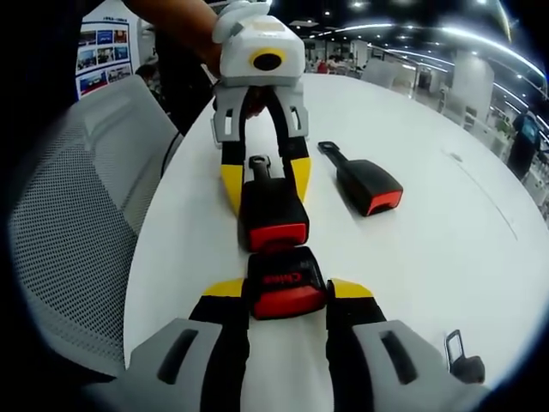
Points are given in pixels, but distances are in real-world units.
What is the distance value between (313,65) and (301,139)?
5.72 meters

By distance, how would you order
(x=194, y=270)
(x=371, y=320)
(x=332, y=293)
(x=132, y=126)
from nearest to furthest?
1. (x=371, y=320)
2. (x=332, y=293)
3. (x=194, y=270)
4. (x=132, y=126)

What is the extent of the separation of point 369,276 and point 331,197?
97mm

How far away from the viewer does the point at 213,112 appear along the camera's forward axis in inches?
19.35

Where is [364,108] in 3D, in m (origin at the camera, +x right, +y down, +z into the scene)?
(0.273, -0.307, 0.484)

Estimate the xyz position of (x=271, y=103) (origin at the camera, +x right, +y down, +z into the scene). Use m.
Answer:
(-0.009, -0.109, 0.177)

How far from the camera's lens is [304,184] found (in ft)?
0.60

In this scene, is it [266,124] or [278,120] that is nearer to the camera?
[278,120]

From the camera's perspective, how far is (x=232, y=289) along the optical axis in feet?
0.30

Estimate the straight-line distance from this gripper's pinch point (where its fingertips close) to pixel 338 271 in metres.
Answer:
0.04

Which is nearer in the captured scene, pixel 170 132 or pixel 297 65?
pixel 297 65

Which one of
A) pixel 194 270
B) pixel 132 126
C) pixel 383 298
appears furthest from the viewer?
pixel 132 126

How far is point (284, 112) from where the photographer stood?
169mm

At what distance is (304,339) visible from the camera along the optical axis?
9.9 cm

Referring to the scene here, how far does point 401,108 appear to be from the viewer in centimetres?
56.5

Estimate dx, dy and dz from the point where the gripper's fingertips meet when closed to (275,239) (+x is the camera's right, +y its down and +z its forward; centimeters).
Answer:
(-0.7, -3.5, 1.1)

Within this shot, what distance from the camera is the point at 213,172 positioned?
0.24 metres

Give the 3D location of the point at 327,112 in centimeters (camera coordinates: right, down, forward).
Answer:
(12.6, -24.0, 42.8)

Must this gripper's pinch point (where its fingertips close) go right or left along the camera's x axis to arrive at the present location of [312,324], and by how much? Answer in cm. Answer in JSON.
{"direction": "right", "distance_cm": 1.9}

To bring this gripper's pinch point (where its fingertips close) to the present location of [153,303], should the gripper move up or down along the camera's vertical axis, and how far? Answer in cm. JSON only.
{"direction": "down", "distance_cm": 2.5}

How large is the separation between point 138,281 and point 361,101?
0.77 metres

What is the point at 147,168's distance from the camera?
0.25m

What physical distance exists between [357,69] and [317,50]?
5.000 feet

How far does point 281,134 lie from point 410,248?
0.18 metres

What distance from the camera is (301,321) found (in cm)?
10.9

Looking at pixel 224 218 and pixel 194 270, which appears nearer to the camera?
pixel 194 270

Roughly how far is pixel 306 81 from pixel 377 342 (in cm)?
121.6
